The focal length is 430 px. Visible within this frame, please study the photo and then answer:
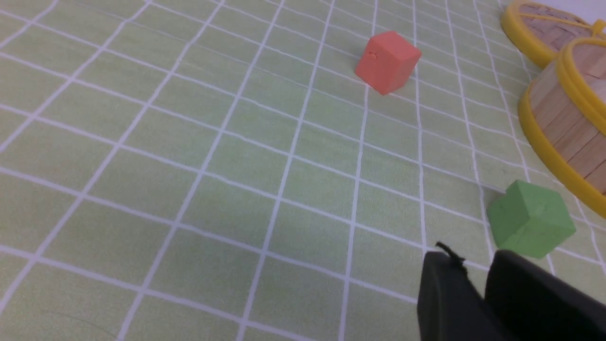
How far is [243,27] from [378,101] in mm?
139

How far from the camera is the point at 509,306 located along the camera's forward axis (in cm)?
10.1

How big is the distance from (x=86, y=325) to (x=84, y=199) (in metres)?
0.070

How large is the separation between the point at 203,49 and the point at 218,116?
0.080 m

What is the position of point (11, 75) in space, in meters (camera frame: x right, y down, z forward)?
(-0.183, -0.062, 0.266)

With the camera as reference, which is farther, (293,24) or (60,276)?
(293,24)

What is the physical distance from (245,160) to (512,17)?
1.572 ft

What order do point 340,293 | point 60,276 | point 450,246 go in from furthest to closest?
point 450,246, point 340,293, point 60,276

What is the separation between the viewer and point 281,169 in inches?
11.28

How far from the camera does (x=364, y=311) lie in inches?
9.30

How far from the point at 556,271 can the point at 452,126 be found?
5.81 inches

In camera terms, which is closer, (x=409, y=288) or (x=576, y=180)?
(x=409, y=288)

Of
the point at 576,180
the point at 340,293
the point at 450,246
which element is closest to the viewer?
the point at 340,293

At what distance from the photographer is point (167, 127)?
0.279m

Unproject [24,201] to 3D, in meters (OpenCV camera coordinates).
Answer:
(-0.141, 0.013, 0.215)

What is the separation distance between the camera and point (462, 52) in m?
0.508

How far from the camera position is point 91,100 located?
0.274 meters

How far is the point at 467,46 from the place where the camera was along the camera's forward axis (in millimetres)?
525

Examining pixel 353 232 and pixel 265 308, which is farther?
pixel 353 232

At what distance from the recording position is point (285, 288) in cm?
23.0

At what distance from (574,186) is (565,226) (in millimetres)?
112

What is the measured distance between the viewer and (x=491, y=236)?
30.8 cm

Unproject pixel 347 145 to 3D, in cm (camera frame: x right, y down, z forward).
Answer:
(3.2, -2.3, 32.5)
